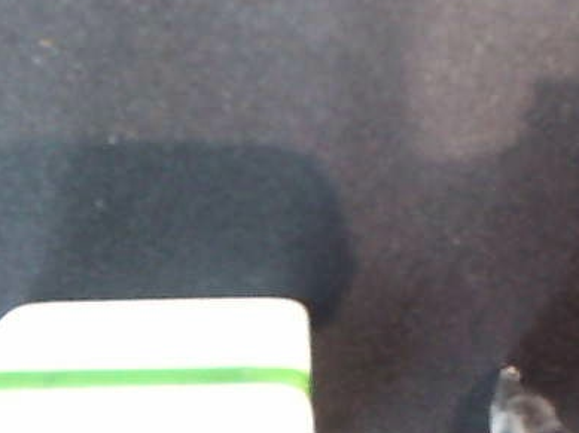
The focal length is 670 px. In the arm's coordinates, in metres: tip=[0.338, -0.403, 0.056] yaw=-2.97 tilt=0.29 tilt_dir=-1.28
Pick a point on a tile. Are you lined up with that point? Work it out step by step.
Tile: at (127, 399)
Spot straight below the gripper: (261, 361)
Error right in the picture ≈ -0.011 m
Error up in the picture ≈ 0.014 m (as if seen from straight overhead; perspective puts the point's pixel below the landing spot)
Picture right, in the arm's axes = (cos(yaw), sin(yaw)) = (cos(-2.97), sin(-2.97)) = (-0.985, -0.171)
Picture up, in the arm's axes = (-sin(yaw), cos(yaw)) = (0.171, -0.985)
Move = error right × picture right + error up × picture up = -0.011 × (-0.985, -0.171) + 0.014 × (0.171, -0.985) = (0.013, -0.012) m
New position = tip + move = (0.338, -0.403) + (0.013, -0.012) = (0.351, -0.415) m
Length of the move = √(0.013² + (-0.012)²) = 0.018 m
Lined up (within 0.02 m)? 0.018 < 0.02, so yes
